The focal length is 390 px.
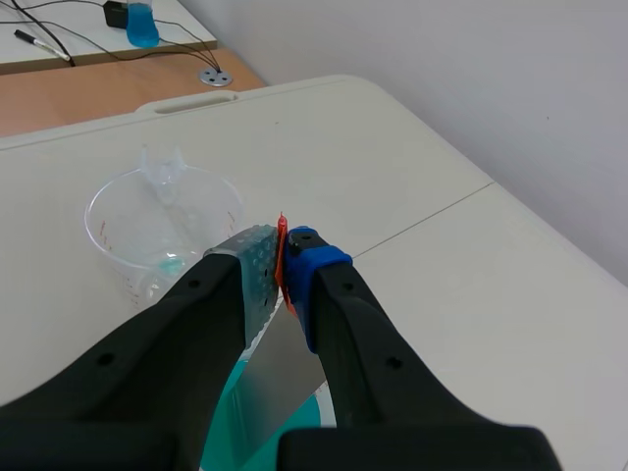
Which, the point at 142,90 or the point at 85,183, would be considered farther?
the point at 142,90

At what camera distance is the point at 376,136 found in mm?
497

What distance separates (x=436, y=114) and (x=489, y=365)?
1.372 feet

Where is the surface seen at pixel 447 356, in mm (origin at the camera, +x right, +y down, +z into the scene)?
(108, 103, 321)

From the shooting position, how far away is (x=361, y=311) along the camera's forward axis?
0.080 metres

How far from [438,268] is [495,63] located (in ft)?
1.043

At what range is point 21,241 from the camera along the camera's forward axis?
11.68 inches

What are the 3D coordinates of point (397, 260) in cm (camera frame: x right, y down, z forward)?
(7.6, 2.6, 37.4)

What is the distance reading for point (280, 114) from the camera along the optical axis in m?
0.479

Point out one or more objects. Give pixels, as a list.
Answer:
- metal plate (280, 377)
- clear beaker (162, 231)

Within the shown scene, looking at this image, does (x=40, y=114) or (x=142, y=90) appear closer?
(x=40, y=114)

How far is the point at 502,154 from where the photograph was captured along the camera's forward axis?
0.553 meters

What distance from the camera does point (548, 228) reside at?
0.458m

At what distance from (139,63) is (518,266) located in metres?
0.876

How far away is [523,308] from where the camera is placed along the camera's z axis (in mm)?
372

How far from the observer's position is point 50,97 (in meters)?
0.728

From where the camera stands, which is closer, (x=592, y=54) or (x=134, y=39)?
(x=592, y=54)

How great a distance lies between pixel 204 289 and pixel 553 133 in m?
0.539
